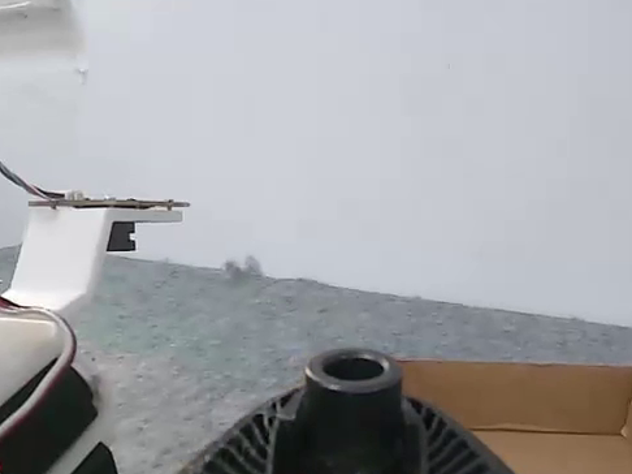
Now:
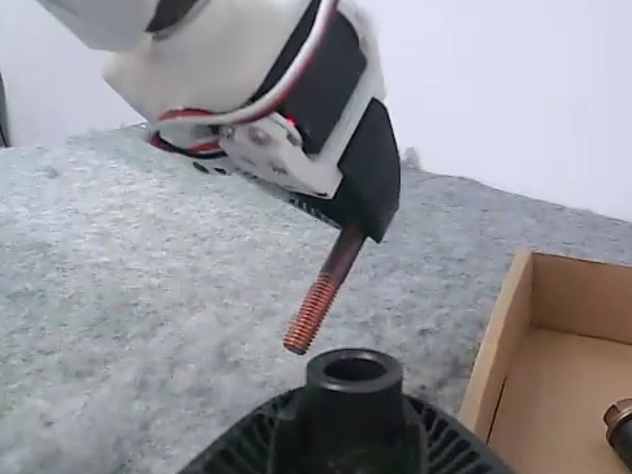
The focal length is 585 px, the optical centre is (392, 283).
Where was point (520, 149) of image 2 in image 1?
[351, 247]
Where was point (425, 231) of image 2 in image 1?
[264, 341]
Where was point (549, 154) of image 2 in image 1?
[377, 249]
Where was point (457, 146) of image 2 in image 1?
[294, 249]
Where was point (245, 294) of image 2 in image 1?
hidden
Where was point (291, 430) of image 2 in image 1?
on the gripper
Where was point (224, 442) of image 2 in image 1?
on the gripper
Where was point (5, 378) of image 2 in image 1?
out of view
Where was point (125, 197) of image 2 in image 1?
out of view
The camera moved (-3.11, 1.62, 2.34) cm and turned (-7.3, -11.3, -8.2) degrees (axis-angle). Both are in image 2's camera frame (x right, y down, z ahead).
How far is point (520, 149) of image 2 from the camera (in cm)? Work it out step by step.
Match in image 1: (351, 247)
Lens distortion: small
With the camera's turn undone = (351, 247) rotated by (7.3, 11.3, 8.2) degrees = (478, 173)
Shift in x = 478 − 520 = -42 px
Pixels from centre = 478 − 392 = 86 px
Depth = (focal length × move right − pixels from centre × move ahead) ÷ shift = (585 × (-3.11) − 86 × 2.34) ÷ (-42) = (-1819.35 − 201.24) ÷ (-42) = -2020.59 ÷ (-42) = 48.1 cm
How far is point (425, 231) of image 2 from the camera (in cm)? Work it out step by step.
Match in image 1: (264, 341)
Lens distortion: small
With the camera's turn undone = (264, 341) rotated by (7.3, 11.3, 8.2) degrees = (380, 256)
Shift in x = 380 − 425 = -45 px
Pixels from centre = 380 − 392 = -12 px
Depth = (focal length × move right − pixels from centre × move ahead) ÷ shift = (585 × (-3.11) − (-12) × 2.34) ÷ (-45) = (-1819.35 − (-28.08)) ÷ (-45) = -1791.27 ÷ (-45) = 39.8 cm
